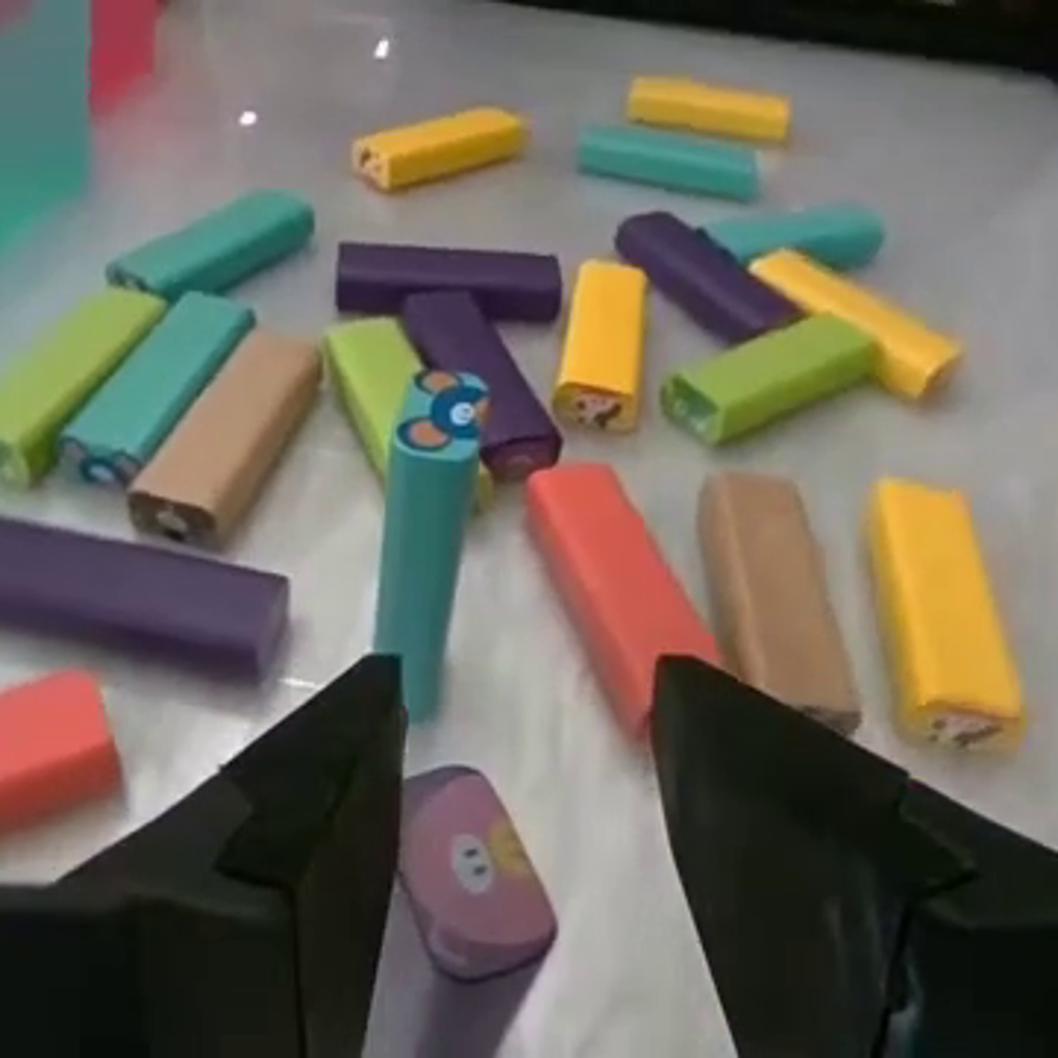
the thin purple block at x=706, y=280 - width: 2.5 cm
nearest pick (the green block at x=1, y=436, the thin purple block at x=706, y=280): The green block
